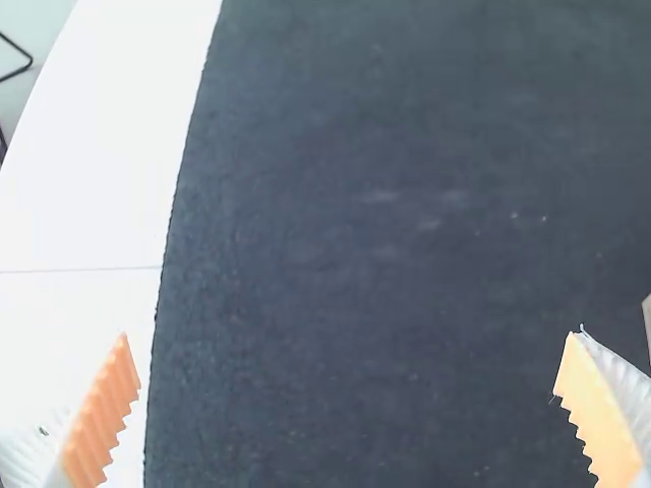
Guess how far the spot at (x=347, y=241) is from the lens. Roughly 446 millimeters.
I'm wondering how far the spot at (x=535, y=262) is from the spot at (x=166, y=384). Roughly 304 millimeters.
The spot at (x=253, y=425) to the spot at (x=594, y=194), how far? Roughly 340 millimeters.
